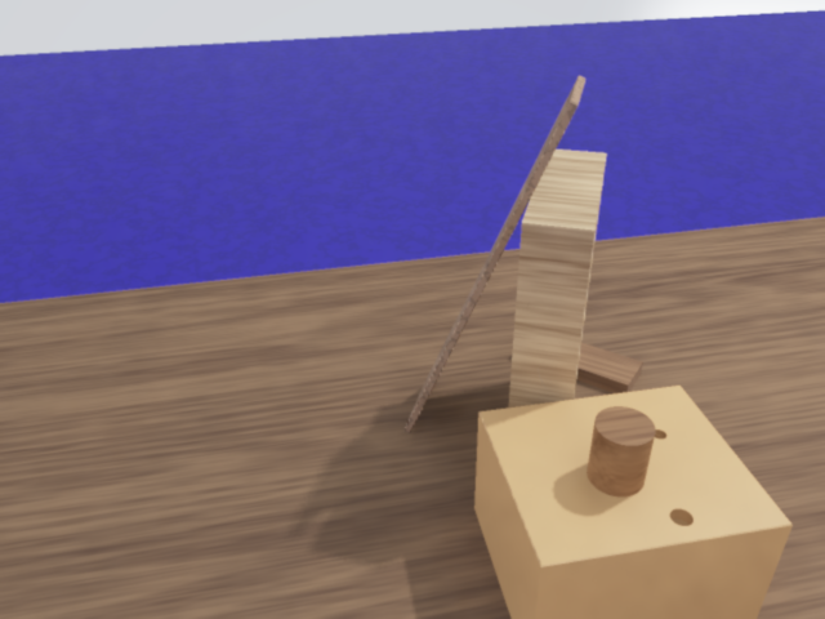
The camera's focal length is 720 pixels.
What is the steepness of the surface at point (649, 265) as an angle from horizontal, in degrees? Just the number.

0

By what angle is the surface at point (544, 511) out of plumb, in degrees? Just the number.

90

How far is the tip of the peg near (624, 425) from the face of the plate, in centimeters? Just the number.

3.0

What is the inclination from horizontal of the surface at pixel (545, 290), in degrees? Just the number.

90

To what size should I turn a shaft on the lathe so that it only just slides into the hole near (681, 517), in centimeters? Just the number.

1.0

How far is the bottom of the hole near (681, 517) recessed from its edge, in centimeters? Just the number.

0.6

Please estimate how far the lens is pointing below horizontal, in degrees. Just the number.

32

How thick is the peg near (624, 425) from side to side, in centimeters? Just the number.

2.5

